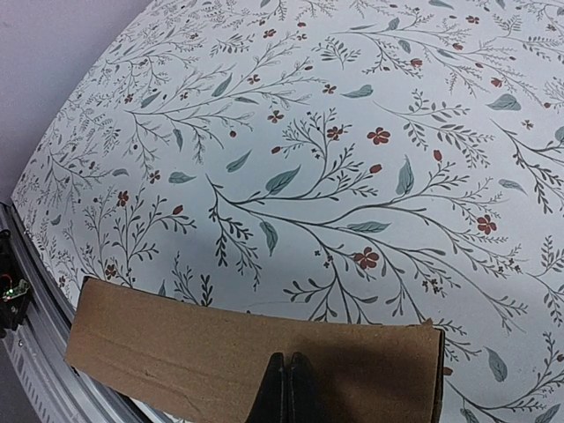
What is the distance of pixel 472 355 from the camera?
0.481 ft

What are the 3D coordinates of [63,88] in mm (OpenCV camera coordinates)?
(-445, -246, 463)

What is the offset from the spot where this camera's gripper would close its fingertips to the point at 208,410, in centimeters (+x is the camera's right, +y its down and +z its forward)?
(-3.0, 2.4, 0.2)

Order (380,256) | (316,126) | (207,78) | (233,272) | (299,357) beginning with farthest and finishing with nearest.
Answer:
1. (207,78)
2. (316,126)
3. (233,272)
4. (380,256)
5. (299,357)

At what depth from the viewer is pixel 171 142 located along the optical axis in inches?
11.47

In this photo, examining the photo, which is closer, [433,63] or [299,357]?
[299,357]

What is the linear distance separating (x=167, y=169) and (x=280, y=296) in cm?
16.8

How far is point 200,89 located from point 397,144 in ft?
0.720

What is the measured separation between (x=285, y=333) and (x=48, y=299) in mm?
341

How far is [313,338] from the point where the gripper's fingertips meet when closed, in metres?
0.013

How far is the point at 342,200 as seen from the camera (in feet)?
0.696

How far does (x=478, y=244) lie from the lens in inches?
6.70

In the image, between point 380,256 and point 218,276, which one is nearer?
point 380,256

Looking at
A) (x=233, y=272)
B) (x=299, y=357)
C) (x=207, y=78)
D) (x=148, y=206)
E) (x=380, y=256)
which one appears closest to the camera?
(x=299, y=357)

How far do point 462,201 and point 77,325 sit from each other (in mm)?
251

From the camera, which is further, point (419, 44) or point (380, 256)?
point (419, 44)

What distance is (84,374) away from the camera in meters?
0.223

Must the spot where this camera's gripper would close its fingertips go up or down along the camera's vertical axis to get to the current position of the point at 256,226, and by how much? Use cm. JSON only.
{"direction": "up", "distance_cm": 4.0}

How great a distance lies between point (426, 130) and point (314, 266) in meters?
0.135

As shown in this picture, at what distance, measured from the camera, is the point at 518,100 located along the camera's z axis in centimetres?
19.2

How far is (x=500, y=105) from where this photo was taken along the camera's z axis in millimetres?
197

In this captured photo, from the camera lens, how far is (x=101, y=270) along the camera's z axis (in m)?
0.260

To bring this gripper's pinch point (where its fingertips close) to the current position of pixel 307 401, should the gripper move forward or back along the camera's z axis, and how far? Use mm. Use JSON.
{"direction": "back", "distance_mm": 30}

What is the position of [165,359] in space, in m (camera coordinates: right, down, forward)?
(-0.049, 0.062, 0.108)

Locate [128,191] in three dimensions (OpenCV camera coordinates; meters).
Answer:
(-0.162, -0.019, 0.286)

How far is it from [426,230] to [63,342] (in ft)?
1.202

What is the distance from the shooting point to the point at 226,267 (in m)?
0.220
